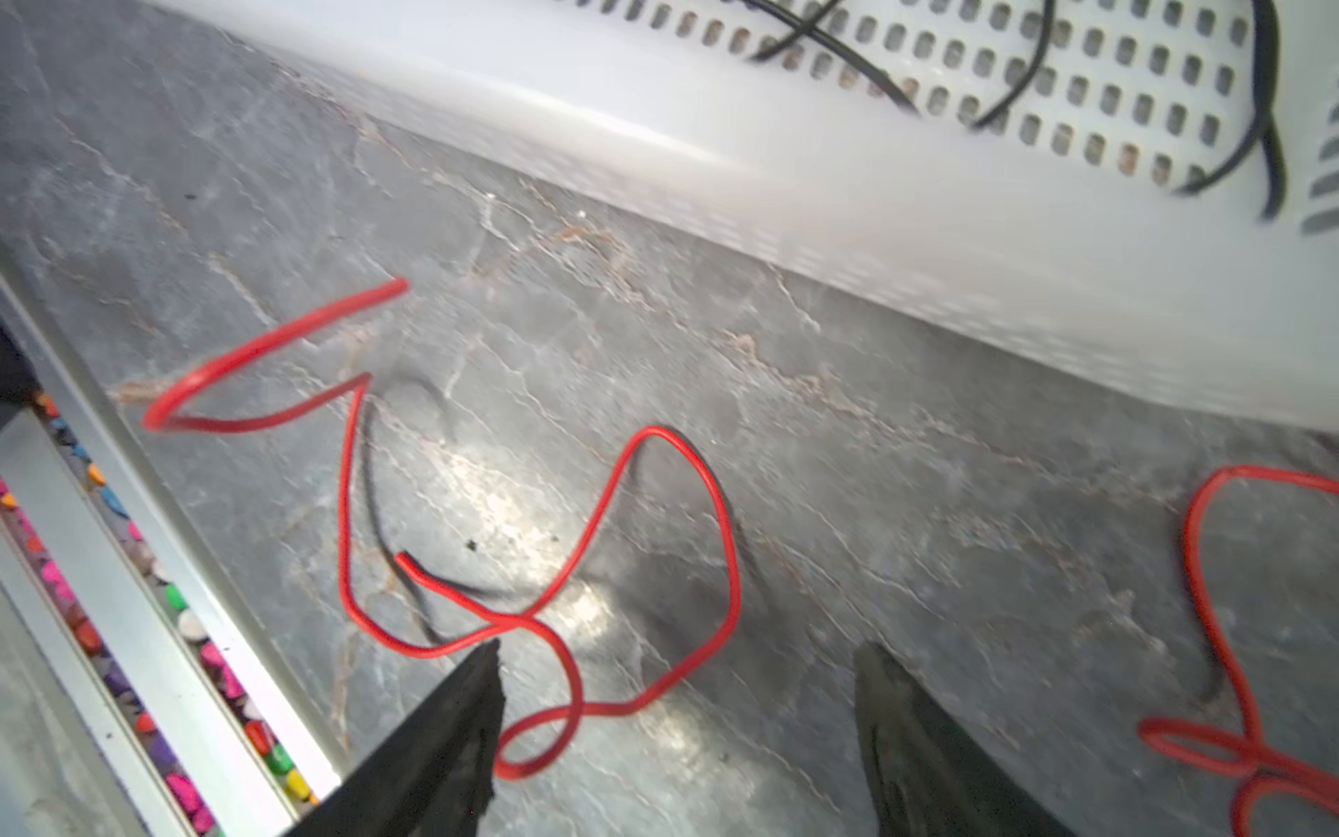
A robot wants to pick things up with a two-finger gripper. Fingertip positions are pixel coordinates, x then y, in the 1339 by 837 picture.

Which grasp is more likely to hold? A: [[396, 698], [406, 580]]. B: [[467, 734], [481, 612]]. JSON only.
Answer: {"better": "A", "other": "misses"}

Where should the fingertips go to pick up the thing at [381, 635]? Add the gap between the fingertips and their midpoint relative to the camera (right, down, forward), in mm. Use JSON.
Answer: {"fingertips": [[405, 739], [425, 544]], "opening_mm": 54, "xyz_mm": [-82, 69, 146]}

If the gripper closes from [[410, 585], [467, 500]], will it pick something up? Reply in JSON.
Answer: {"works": false, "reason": "misses"}

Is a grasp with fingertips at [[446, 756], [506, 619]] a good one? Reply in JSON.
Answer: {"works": false, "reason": "finger_hits_object"}

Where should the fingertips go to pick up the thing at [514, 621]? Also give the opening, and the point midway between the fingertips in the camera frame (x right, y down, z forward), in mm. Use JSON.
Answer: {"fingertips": [[494, 654], [543, 559]], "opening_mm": 30, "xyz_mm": [-48, 58, 142]}

